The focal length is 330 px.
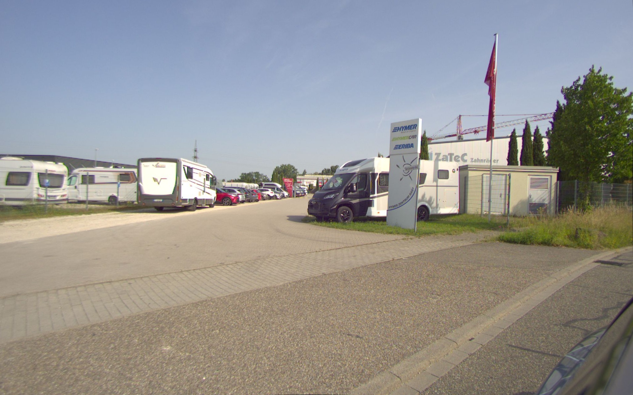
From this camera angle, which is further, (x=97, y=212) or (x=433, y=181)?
(x=97, y=212)

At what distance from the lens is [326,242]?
8244 mm

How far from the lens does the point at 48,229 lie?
9.78 m

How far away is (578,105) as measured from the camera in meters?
11.2

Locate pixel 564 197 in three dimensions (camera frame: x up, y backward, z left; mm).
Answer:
(-195, -18891, -14542)

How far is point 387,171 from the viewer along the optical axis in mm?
13748

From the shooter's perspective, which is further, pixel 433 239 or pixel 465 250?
pixel 433 239

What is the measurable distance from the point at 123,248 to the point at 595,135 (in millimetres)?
14300

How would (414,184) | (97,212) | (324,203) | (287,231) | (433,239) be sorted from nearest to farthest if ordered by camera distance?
(433,239), (287,231), (414,184), (324,203), (97,212)

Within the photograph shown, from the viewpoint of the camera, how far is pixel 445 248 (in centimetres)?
804

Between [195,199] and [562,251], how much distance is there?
17.6 m

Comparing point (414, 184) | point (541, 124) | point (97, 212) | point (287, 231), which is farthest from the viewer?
point (541, 124)

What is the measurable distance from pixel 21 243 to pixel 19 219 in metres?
7.12

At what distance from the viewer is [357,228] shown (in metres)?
11.2

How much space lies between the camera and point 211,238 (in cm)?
854

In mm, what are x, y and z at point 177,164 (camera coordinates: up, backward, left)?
(1470, -17258, 7108)

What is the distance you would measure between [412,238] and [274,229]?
430cm

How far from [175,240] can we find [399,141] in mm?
8655

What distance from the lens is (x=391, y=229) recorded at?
1104cm

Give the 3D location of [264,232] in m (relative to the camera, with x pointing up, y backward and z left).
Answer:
(-1.14, -9.89, 1.43)

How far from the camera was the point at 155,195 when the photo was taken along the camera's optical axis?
17.2 metres

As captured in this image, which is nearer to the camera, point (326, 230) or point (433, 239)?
point (433, 239)

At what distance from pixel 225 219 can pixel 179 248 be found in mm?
6464
